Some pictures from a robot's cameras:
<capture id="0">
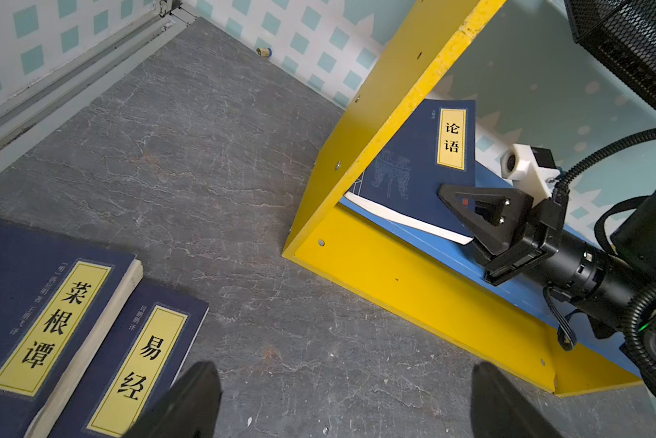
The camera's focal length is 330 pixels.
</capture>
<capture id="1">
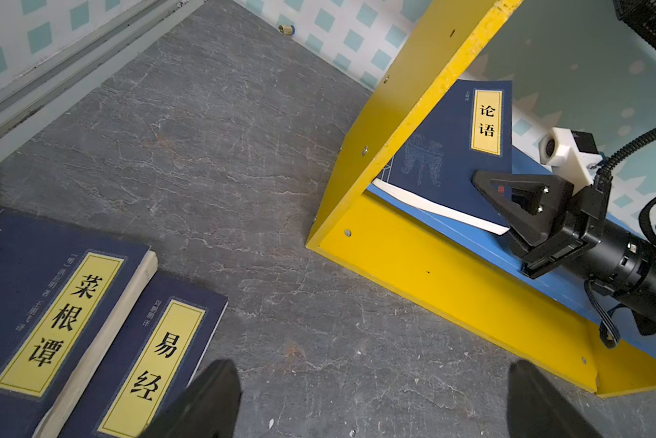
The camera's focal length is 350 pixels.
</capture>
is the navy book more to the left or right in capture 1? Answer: right
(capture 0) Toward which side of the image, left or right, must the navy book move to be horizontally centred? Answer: left
